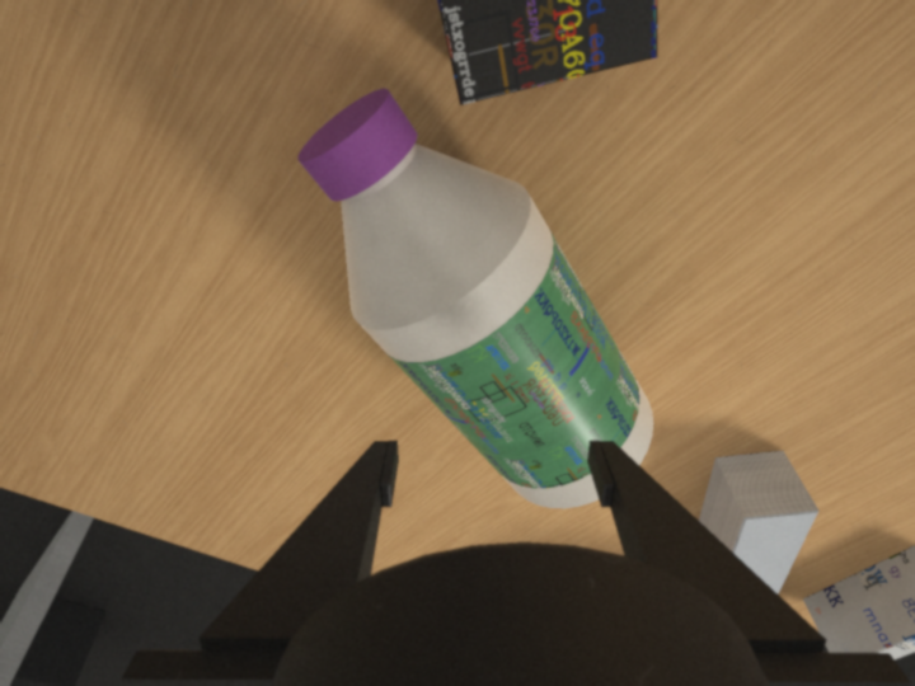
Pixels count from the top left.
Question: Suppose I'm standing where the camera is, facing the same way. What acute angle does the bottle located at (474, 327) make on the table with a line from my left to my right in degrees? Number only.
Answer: 58

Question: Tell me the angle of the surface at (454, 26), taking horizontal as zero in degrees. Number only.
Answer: 1

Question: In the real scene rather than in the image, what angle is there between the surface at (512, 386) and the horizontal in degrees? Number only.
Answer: 7

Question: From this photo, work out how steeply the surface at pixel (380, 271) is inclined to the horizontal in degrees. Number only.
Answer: 40

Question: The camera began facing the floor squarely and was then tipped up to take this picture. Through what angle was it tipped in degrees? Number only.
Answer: 40

